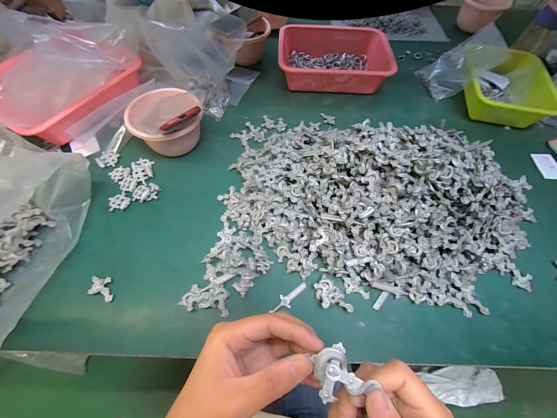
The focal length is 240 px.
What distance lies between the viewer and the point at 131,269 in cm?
42.0

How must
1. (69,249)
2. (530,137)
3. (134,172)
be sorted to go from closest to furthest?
(69,249), (134,172), (530,137)

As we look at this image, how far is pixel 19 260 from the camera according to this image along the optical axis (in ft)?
1.33

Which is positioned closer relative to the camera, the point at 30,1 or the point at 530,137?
the point at 530,137

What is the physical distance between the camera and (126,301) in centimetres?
39.6

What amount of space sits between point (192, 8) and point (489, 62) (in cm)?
78.8

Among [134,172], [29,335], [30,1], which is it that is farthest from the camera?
[30,1]

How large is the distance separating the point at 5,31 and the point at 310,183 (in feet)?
2.70

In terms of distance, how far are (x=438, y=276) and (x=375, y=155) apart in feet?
0.77

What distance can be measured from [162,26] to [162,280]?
1.442ft

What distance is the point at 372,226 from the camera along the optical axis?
39.2cm

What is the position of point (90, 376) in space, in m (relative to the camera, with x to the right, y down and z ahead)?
(-0.719, 0.640, 0.922)

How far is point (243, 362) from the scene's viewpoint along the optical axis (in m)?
0.19

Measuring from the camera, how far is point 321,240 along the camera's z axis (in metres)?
0.40

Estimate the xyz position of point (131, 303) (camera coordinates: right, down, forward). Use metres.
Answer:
(-0.241, 0.155, 0.395)

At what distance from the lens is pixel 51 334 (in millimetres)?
351

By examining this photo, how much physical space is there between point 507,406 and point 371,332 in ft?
3.32

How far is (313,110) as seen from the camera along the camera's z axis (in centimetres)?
63.7

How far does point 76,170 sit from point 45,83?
0.20 m

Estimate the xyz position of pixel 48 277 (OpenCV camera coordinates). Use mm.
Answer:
(-370, 111, 388)

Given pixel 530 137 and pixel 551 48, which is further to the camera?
pixel 551 48

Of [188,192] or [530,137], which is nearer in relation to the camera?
[188,192]

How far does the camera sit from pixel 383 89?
27.09 inches
